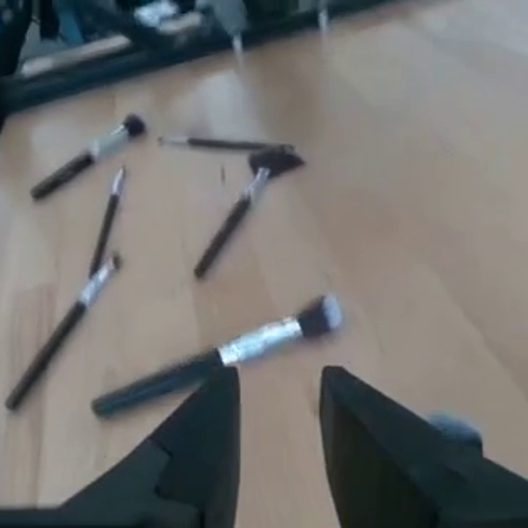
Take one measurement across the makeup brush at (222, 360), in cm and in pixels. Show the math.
Physical size ≈ 15.0 cm
Endpoints: (100, 416), (339, 308)
Size in pixels = √((339 − 100)² + (416 − 308)²) = 262 px
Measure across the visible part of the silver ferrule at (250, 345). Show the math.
Physical size ≈ 5.0 cm
Endpoints: (220, 359), (298, 324)
Size in pixels = √((298 − 220)² + (359 − 324)²) = 85 px
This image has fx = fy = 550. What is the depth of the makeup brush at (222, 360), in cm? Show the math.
Depth = focal length × physical size ÷ size in pixels = 550 × 15.0 ÷ 262 = 31.5 cm
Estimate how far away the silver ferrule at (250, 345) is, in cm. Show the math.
Depth = focal length × physical size ÷ size in pixels = 550 × 5.0 ÷ 85 = 32.4 cm
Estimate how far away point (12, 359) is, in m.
0.362
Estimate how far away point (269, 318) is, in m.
0.333
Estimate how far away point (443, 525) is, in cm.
6.0
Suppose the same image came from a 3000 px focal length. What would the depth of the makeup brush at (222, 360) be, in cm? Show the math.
Depth = focal length × physical size ÷ size in pixels = 3000 × 15.0 ÷ 262 = 171.8 cm
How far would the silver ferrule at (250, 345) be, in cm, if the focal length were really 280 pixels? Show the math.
Depth = focal length × physical size ÷ size in pixels = 280 × 5.0 ÷ 85 = 16.5 cm
